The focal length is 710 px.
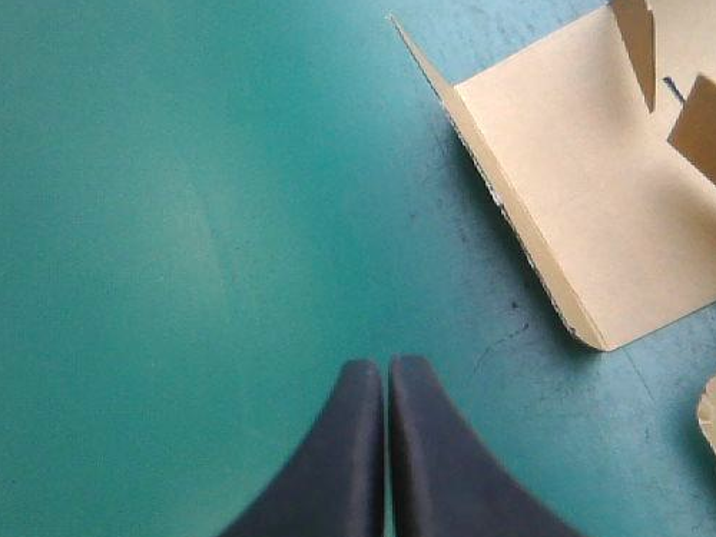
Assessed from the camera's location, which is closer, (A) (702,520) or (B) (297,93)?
(A) (702,520)

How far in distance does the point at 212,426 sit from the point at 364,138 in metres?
0.195

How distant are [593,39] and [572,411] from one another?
8.48 inches

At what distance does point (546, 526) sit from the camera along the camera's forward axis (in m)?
0.072

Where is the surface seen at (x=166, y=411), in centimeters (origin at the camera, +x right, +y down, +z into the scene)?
(-11.3, 8.5, 43.2)

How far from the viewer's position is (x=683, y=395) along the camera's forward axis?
350 mm

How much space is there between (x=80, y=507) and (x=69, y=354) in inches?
3.67

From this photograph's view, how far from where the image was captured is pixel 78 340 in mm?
465

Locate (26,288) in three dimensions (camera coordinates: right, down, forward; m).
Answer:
(-0.223, 0.013, 0.488)

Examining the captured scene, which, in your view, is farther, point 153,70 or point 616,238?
point 153,70

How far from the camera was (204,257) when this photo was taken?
1.485 ft

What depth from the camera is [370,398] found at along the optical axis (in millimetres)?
101

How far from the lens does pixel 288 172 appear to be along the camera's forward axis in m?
0.451

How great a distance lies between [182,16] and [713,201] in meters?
0.378

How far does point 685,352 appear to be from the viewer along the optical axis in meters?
0.355

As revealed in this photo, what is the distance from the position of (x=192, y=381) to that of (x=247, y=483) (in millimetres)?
69

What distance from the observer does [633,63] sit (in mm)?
393

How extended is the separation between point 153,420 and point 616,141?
1.027 feet

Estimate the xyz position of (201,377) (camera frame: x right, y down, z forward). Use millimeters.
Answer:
(-93, 65, 431)

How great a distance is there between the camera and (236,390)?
1.384 ft

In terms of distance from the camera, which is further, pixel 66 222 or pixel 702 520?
pixel 66 222
